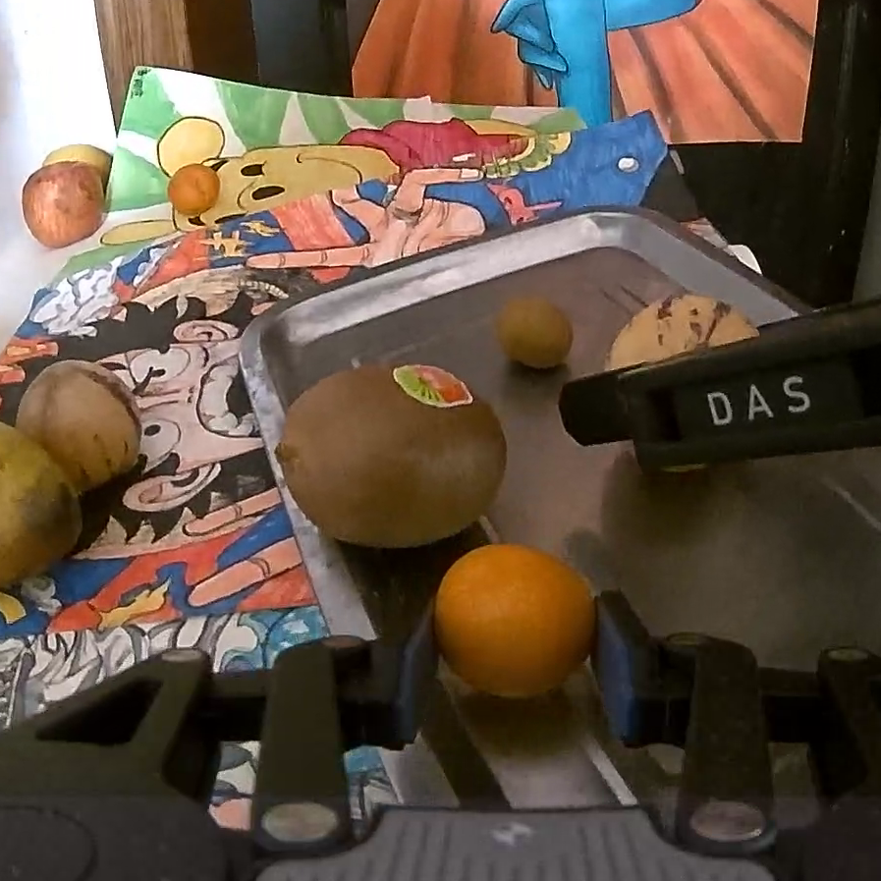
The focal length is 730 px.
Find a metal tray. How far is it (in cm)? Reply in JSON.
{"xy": [794, 556], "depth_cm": 19.5}
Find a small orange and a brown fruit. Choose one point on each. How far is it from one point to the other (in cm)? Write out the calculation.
Small orange: pixel (516, 613), depth ≈ 13.0 cm
Brown fruit: pixel (390, 458), depth ≈ 17.4 cm
Gap in the image plane ≈ 4.0 cm
Depth gap = 17.4 - 13.0 = 4.4 cm
Total distance = √(gap in the image plane² + depth gap²) = √(4.0² + 4.4²) = 5.9 cm
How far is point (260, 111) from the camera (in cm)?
52.8
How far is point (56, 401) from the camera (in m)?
0.209
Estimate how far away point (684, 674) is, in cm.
9.9
